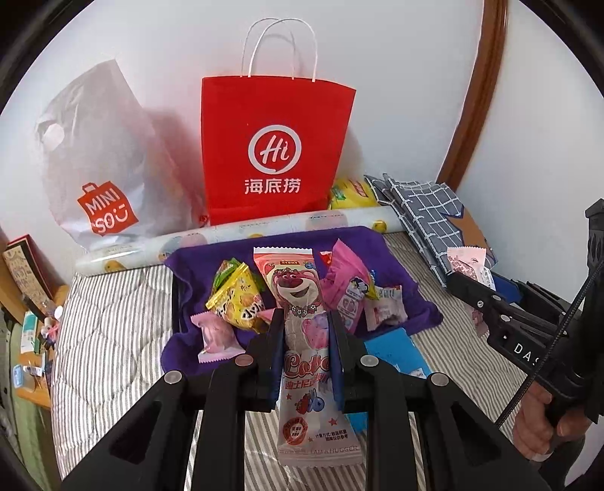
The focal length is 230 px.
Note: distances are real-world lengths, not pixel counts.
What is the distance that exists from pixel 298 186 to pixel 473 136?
572 millimetres

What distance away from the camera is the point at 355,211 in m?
0.431

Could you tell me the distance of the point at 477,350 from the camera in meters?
0.285

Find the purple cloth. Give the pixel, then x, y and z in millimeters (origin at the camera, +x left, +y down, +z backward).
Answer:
(396, 272), at (-140, 23, -344)

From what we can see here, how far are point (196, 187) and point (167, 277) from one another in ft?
0.636

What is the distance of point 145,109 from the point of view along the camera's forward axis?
0.271 m

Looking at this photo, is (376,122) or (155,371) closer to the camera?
(155,371)

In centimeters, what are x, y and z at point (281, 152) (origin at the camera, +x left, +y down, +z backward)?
(3.9, -16.3, -33.5)

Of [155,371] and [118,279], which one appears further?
[118,279]

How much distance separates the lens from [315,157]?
357 millimetres

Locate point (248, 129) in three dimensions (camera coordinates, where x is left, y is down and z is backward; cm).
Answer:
(8.4, -18.5, -29.3)

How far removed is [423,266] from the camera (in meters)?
0.421

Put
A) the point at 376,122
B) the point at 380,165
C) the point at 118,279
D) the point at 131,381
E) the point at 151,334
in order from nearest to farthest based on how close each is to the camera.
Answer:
the point at 131,381
the point at 151,334
the point at 118,279
the point at 376,122
the point at 380,165

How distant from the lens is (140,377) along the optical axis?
0.197m

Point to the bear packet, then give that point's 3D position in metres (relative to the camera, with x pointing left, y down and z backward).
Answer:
[302, 325], at (0.002, 0.032, -0.107)

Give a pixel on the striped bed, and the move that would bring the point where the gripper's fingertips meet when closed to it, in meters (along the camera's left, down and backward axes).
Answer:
(113, 321), offset (0.272, 0.056, -0.105)

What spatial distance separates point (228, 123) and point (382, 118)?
0.359 m

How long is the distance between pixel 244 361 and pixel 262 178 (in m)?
0.331

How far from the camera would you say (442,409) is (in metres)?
0.048

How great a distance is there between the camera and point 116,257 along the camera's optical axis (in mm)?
272
